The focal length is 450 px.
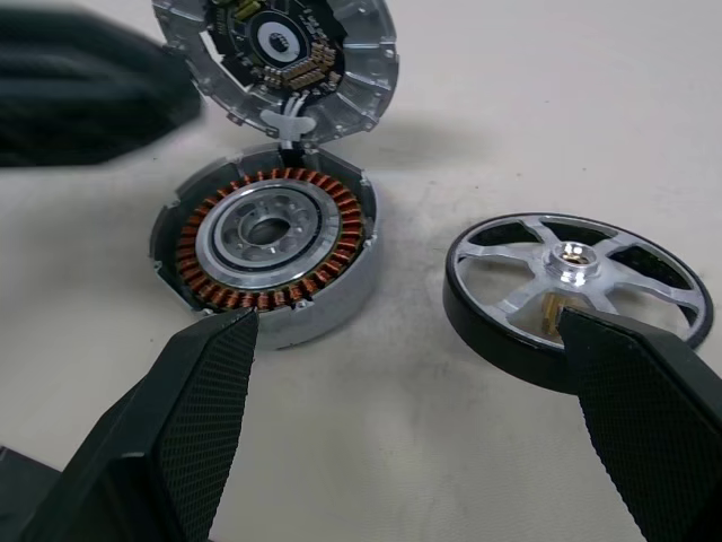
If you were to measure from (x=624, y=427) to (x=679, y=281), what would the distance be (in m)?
0.103

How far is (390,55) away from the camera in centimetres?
15.5

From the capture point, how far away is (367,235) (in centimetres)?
18.3

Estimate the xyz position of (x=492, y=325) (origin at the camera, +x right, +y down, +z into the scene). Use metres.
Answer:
(0.042, 0.017, 0.136)

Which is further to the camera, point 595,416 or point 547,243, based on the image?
point 547,243

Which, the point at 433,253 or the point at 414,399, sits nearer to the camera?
the point at 414,399

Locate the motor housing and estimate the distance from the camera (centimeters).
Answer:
(264, 251), 17.9 centimeters

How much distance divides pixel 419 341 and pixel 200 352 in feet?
0.369

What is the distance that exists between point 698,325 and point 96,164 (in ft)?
0.593

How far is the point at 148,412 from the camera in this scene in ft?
0.200

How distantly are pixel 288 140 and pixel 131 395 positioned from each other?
16.0 centimetres

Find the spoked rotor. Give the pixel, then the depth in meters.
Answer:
(577, 288), 0.147 meters

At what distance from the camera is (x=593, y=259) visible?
151 mm

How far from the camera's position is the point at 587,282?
148 millimetres

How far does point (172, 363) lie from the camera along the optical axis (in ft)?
0.232

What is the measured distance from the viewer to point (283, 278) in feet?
0.560

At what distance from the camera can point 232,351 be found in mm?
86

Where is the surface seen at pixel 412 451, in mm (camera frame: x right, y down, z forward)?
(19, 61, 149)
